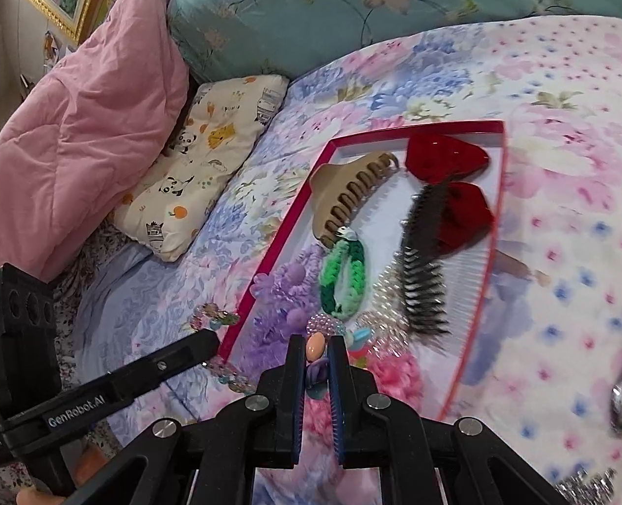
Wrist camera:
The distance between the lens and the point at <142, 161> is 0.505 metres.
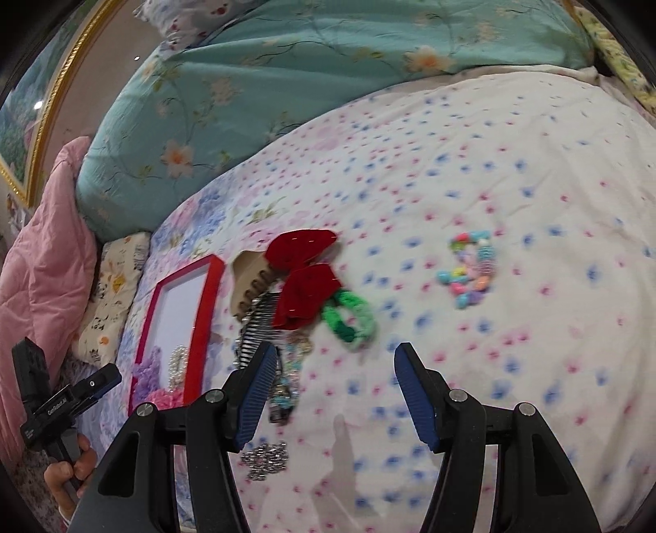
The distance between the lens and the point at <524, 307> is 0.136 metres.
